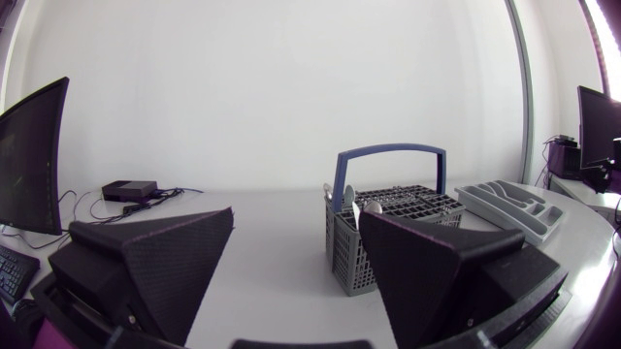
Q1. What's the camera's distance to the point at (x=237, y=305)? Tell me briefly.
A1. 0.260 m.

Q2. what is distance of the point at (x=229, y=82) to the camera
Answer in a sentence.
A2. The point at (x=229, y=82) sits about 0.737 m away.

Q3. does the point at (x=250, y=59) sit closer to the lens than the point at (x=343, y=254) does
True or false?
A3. False

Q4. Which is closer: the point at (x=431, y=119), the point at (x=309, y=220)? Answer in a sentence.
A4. I'd say the point at (x=309, y=220).

